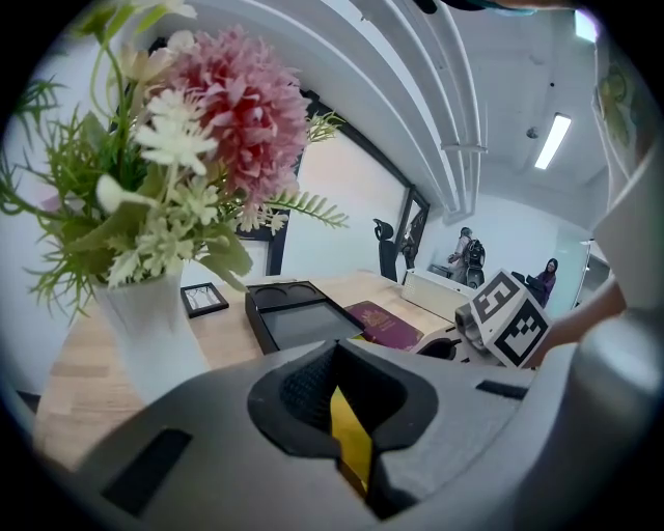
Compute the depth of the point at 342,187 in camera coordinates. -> 1.172 meters
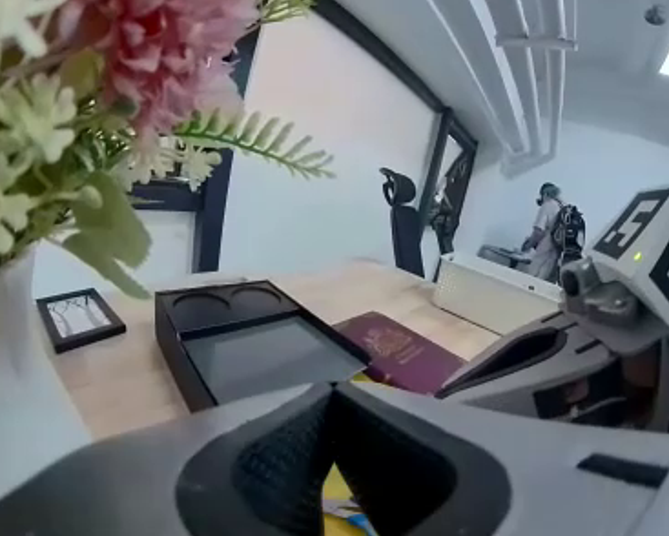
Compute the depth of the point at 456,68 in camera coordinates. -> 1.358 meters
